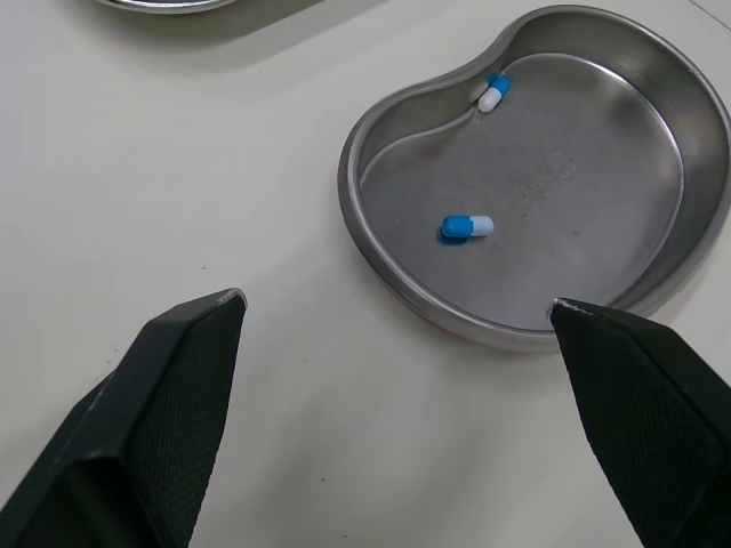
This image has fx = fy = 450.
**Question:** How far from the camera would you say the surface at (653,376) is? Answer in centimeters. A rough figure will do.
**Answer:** 7 cm

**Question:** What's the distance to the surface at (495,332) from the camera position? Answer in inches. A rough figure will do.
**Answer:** 5 in

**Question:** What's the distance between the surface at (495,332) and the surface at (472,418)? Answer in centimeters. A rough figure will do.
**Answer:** 3 cm

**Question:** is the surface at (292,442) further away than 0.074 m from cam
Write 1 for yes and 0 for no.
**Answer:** 1

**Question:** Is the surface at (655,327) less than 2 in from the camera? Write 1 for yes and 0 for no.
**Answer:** 0

